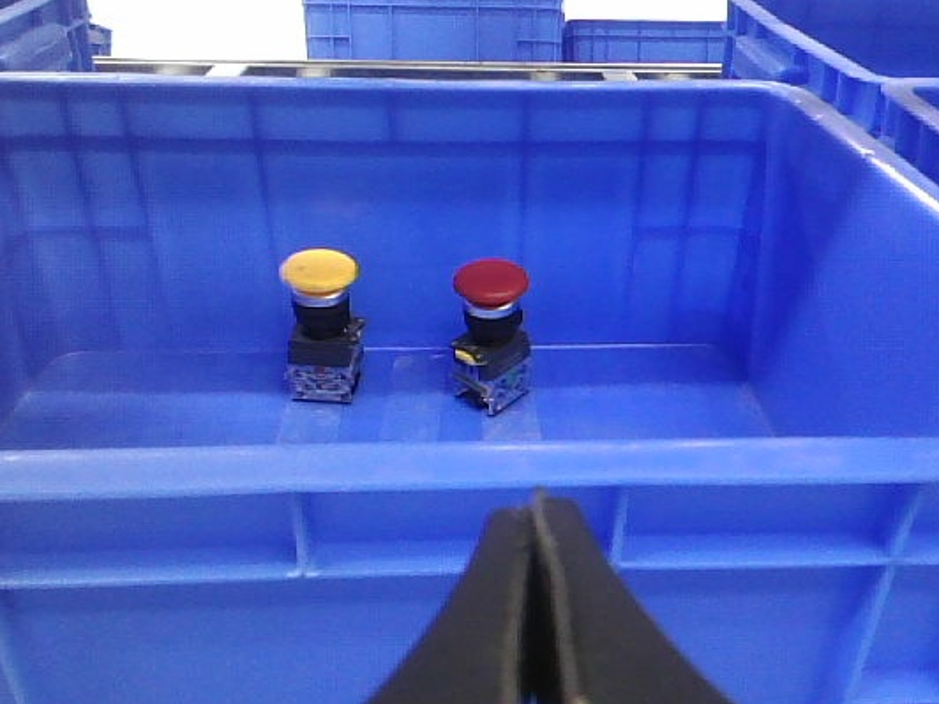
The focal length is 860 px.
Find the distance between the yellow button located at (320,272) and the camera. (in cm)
Roughly 42.1 centimetres from the viewpoint.
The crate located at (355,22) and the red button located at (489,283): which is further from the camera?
I think the crate.
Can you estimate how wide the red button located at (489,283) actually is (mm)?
Maybe 36 millimetres.
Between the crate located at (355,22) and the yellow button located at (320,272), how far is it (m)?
Estimated: 0.779 metres.
